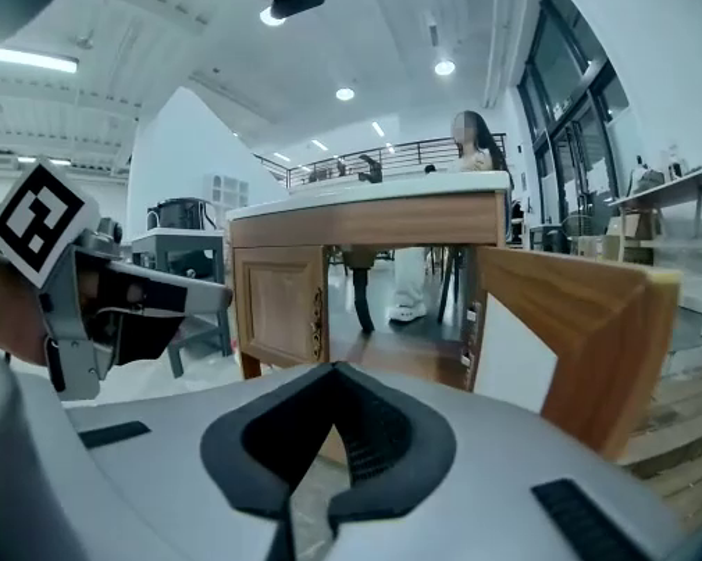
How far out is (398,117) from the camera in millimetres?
5279

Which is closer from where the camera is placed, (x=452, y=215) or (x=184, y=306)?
(x=184, y=306)

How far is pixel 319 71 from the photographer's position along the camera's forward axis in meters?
4.037

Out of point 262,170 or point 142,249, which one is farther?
point 262,170

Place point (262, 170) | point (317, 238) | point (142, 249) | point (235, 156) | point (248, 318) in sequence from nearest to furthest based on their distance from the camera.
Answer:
point (317, 238) → point (248, 318) → point (142, 249) → point (235, 156) → point (262, 170)

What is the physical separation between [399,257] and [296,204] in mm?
667

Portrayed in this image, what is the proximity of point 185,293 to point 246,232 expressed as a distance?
1.214 ft

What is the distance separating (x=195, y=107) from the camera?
99.44 inches

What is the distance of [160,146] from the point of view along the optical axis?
2.036m

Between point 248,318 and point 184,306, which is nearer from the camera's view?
point 184,306

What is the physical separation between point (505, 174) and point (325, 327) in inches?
15.00

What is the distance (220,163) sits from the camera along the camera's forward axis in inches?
130.45

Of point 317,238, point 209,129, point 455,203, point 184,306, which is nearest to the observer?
point 184,306

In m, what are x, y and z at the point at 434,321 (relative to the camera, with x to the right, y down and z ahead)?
(0.400, 0.201, 0.977)

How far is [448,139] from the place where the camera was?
4927 mm

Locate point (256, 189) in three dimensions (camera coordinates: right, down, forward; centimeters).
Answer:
(-221.8, -211.8, 433.2)

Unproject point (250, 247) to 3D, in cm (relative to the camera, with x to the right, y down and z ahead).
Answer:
(-23.5, -7.4, 45.5)

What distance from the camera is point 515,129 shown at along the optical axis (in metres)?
3.581

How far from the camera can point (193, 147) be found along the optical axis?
8.805ft

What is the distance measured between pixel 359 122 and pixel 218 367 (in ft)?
24.288

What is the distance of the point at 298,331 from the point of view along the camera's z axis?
43.0cm

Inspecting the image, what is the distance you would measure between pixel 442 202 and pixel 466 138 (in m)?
1.123

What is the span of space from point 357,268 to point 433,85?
6.940m
